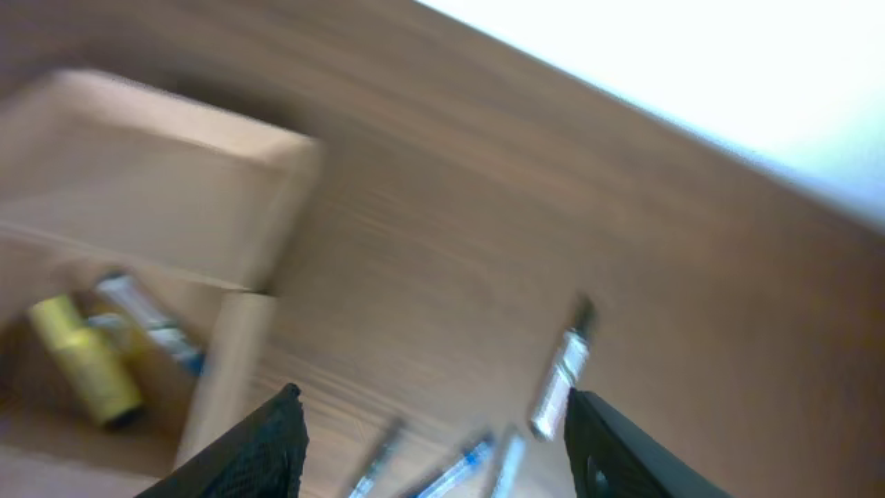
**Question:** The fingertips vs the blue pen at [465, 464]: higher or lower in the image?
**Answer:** Higher

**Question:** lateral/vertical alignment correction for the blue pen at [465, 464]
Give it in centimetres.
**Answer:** Right: 2.4 centimetres; down: 28.8 centimetres

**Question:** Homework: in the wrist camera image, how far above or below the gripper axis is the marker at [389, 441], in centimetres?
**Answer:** Down: 26.2 centimetres

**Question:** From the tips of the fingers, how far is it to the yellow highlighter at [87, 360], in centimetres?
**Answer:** 38.6 centimetres

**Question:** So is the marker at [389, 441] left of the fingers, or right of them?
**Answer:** Left

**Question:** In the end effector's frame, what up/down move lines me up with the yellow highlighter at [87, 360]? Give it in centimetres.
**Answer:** Down: 15.9 centimetres

